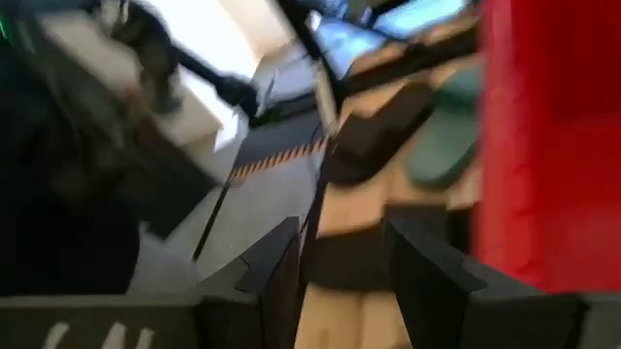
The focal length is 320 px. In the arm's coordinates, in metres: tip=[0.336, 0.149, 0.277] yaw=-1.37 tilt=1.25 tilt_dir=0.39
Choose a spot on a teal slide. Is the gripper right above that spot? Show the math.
Teal slide: pixel (439, 160)
Where the gripper would land: below the image
Gap right in the image ~ 0.044 m
Gap up in the image ~ 0.287 m
Image right, in the arm's axes = (cos(yaw), sin(yaw)) = (cos(-1.37), sin(-1.37)) = (0.199, -0.980)
Image up, in the arm's axes = (-sin(yaw), cos(yaw)) = (0.980, 0.199)
Move = gap right * image right + gap up * image up = 0.044 * (0.199, -0.980) + 0.287 * (0.980, 0.199) = (0.290, 0.014) m
Goal = tip + move = (0.336, 0.149) + (0.290, 0.014) = (0.626, 0.163) m
Distance to move = sqrt(0.290**2 + 0.014**2) = 0.290 m
Lined up (within 0.02 m)? 0.290 >= 0.02, so no
